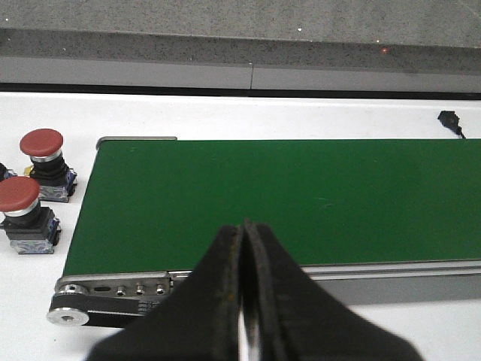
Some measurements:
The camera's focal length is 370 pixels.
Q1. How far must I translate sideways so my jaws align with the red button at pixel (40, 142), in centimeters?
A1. Left: 18.8 cm.

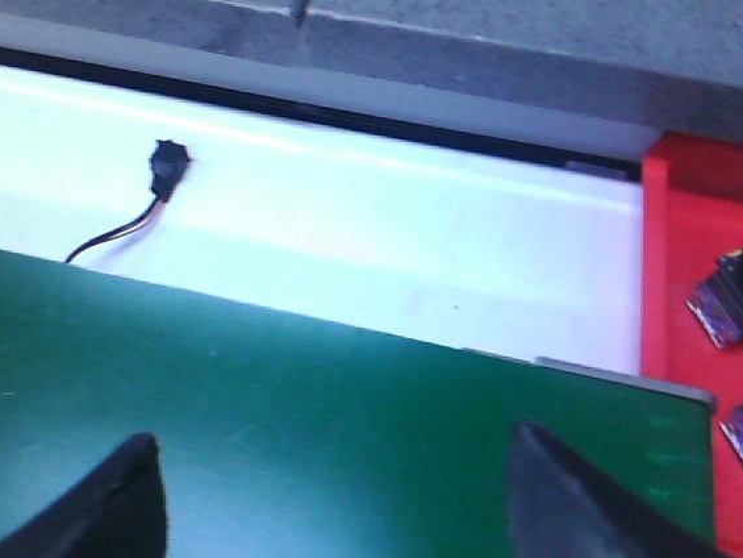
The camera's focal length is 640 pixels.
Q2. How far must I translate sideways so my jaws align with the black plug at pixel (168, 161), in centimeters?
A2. Left: 10.2 cm.

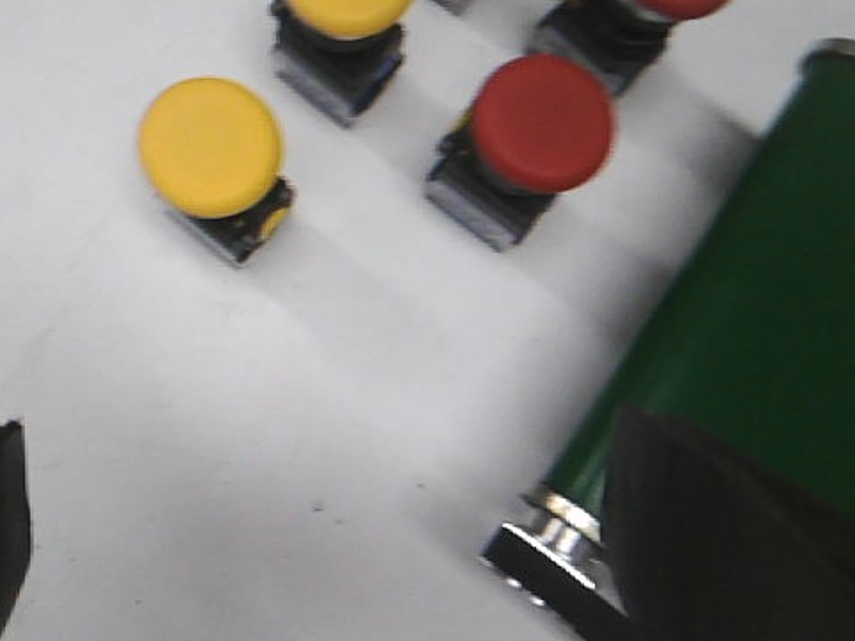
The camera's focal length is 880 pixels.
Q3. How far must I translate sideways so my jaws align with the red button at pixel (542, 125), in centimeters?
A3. Right: 6.2 cm.

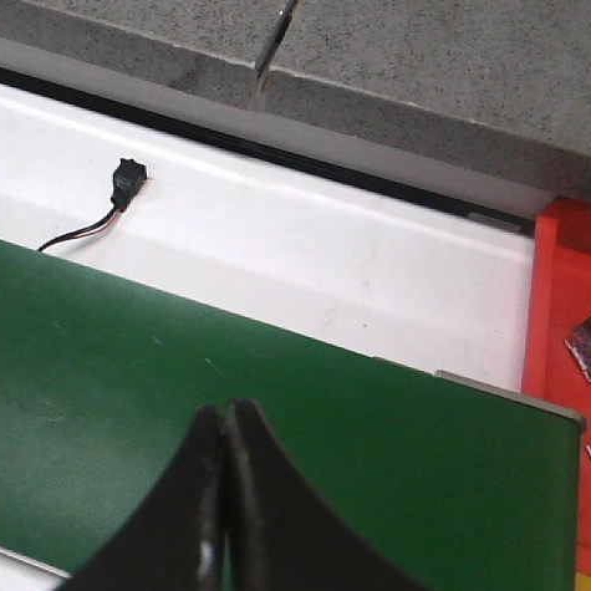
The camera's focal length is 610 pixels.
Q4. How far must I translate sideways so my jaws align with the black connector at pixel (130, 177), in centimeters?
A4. Left: 6.9 cm.

